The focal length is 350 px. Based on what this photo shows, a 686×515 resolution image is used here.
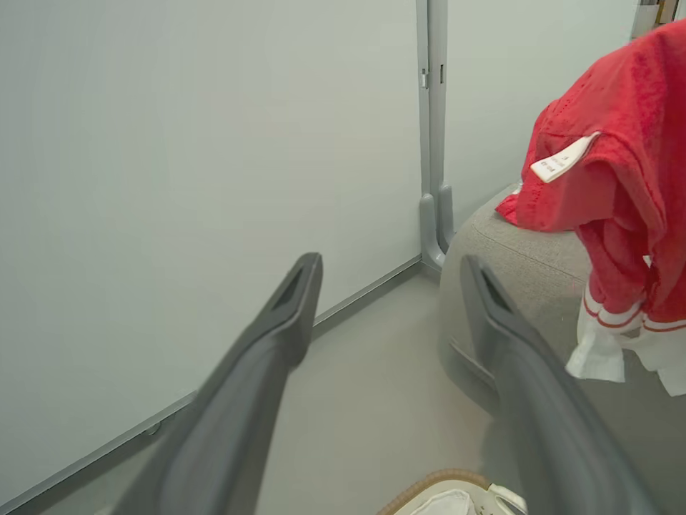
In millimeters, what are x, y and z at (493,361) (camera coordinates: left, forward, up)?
(-36, 80, -25)

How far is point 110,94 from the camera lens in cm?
41.0

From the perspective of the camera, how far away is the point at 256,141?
52.8cm

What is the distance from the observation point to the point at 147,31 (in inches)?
15.81

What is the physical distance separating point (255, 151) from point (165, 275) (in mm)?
225

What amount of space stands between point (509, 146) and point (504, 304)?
38.81 inches

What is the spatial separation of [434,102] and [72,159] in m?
0.613

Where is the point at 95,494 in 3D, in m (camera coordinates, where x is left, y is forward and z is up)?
(0.408, 0.604, -0.392)

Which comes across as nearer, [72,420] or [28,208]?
[28,208]

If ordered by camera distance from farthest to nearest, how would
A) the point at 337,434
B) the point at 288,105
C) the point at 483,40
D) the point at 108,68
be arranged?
the point at 483,40
the point at 337,434
the point at 288,105
the point at 108,68

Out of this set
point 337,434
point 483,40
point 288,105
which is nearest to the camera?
point 288,105

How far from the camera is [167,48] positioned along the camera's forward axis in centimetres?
42.0

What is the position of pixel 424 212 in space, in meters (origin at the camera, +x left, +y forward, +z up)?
(-0.195, 0.812, 0.107)

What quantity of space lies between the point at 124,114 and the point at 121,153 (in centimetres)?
4.6

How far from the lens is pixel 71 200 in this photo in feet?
1.423

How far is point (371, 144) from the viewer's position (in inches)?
25.65

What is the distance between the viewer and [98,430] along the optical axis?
1.903 feet

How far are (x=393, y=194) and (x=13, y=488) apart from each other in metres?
0.792

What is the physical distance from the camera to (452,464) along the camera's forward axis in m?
0.545

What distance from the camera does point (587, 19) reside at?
865mm

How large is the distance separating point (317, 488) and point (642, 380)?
0.478 metres

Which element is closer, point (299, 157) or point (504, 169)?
point (299, 157)
